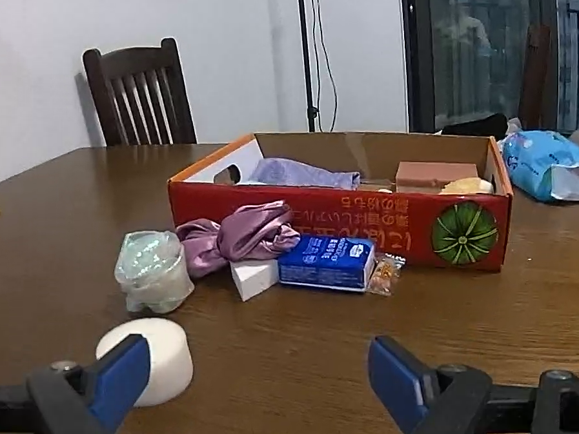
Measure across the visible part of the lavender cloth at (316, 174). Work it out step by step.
Actual span ≈ 13.5 cm
Endpoints: (253, 169), (360, 179)
Span in the image = √((360 − 253)² + (179 − 169)²) = 107 px
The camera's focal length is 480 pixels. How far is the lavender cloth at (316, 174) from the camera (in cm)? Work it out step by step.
Distance from the camera = focal length × actual span / span in the image = 480 × 13.5 / 107 = 60.6 cm
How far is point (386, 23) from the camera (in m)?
1.821
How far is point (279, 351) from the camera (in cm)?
32.3
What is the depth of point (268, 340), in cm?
33.7
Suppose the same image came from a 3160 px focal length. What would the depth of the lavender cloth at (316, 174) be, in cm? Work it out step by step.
Distance from the camera = focal length × actual span / span in the image = 3160 × 13.5 / 107 = 398.7 cm
